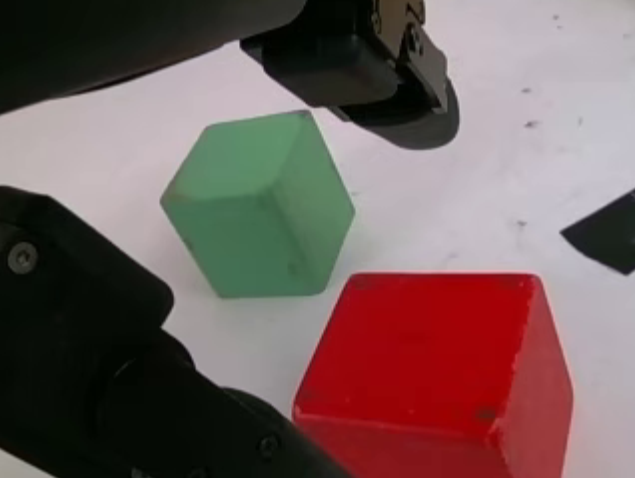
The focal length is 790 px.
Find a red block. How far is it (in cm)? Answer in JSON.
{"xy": [436, 389], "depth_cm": 16.0}
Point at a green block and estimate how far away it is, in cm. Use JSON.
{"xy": [260, 209], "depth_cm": 25.5}
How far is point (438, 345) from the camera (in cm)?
16.8
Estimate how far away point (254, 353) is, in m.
0.266
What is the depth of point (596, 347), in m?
0.206
